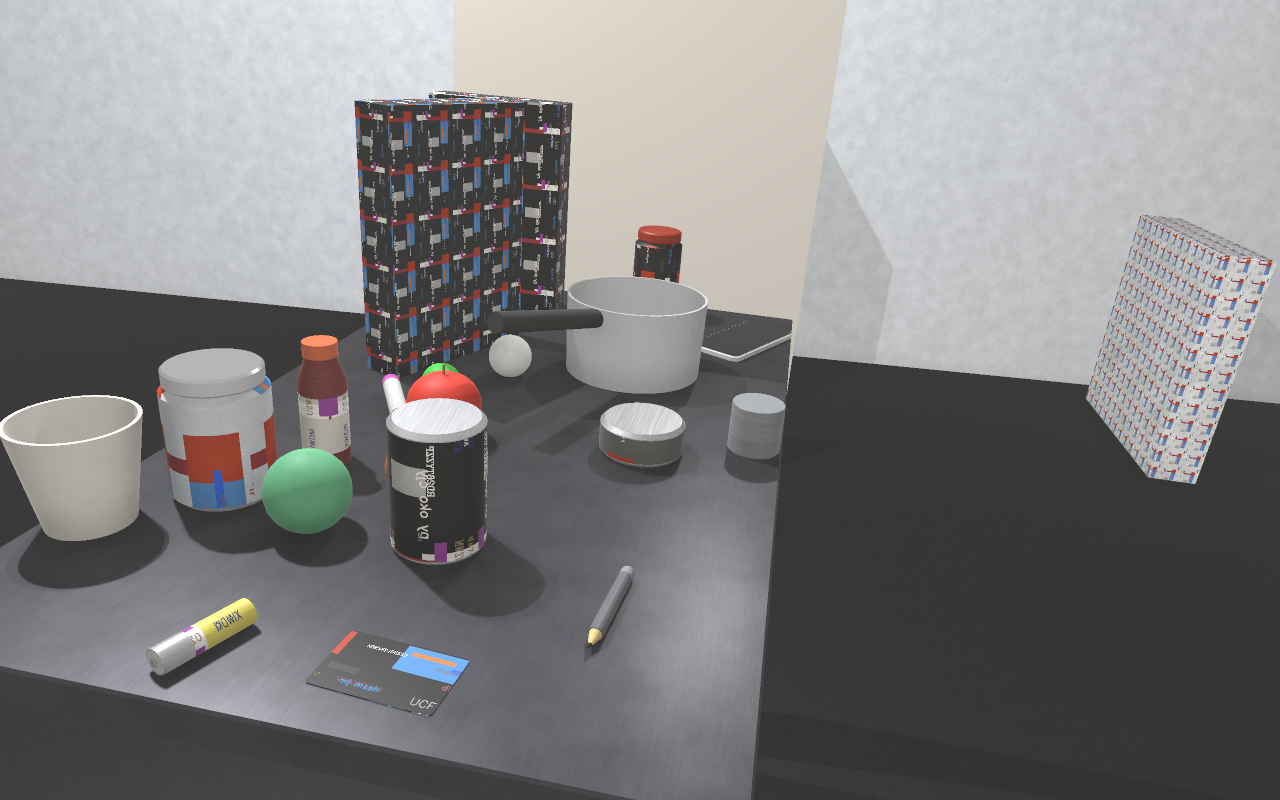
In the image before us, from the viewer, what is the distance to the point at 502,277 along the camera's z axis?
109.5cm

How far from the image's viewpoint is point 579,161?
4.464 feet

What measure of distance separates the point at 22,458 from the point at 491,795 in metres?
0.416

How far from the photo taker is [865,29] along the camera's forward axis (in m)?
3.488

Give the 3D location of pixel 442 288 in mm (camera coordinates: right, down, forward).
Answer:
(-231, -130, 1009)

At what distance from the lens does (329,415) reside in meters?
0.762

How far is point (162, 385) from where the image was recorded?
0.667m

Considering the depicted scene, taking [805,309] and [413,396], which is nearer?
[413,396]

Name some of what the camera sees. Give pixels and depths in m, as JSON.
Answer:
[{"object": "marker", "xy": [393, 392], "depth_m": 0.905}, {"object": "pen", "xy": [610, 605], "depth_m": 0.609}]

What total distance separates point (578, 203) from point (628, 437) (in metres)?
0.674

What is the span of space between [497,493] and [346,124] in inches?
137.55

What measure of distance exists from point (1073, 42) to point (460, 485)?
3.691 metres

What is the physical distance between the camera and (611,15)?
127.3 cm

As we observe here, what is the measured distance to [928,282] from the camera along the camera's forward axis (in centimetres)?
385.7

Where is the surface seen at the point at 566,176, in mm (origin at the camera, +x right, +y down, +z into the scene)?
(-104, -315, 1215)

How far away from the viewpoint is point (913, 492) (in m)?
2.853

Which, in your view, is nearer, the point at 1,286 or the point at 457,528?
the point at 457,528

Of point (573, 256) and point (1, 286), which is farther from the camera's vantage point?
point (1, 286)
